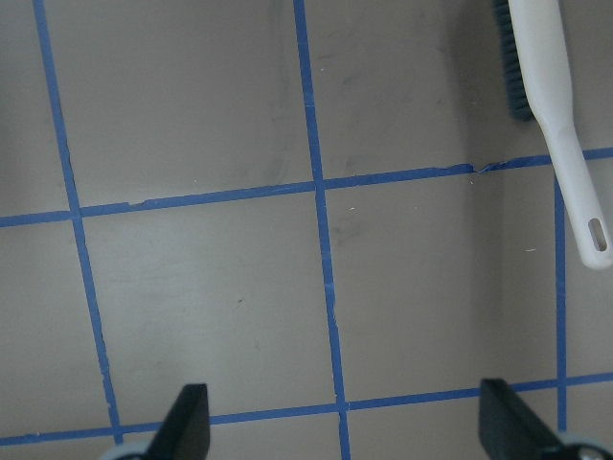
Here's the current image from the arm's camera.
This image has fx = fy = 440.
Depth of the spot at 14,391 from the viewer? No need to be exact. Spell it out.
forty-eight centimetres
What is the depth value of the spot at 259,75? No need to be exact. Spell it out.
forty-two centimetres
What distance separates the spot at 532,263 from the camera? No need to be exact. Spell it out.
forty-six centimetres
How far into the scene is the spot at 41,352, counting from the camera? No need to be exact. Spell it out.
forty-seven centimetres
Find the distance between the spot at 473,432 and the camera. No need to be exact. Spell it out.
forty-nine centimetres
